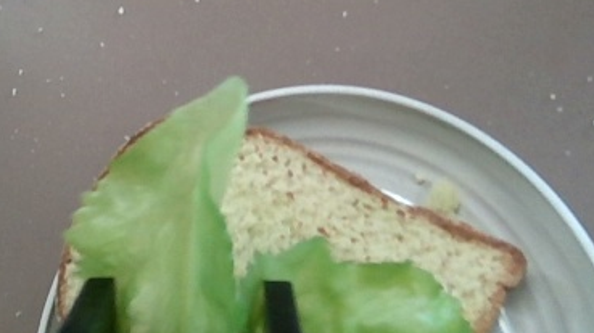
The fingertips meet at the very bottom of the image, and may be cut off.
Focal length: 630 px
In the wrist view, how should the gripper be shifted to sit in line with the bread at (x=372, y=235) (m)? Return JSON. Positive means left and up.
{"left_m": -0.058, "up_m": 0.007}
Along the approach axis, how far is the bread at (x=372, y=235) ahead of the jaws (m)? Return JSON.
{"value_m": 0.043}
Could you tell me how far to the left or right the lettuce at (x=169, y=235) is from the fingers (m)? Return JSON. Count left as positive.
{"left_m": 0.004}
